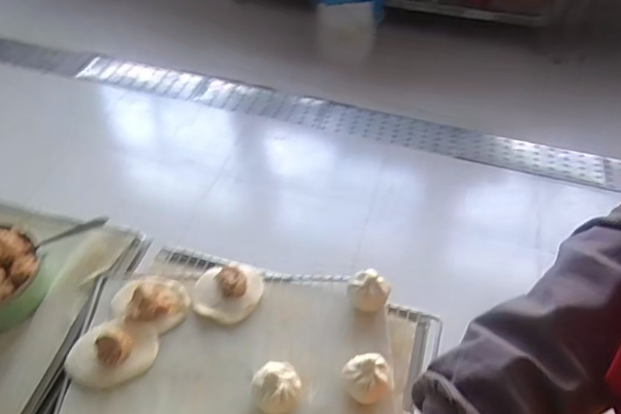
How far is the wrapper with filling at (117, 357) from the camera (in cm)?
64.2
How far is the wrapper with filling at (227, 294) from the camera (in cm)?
70.2
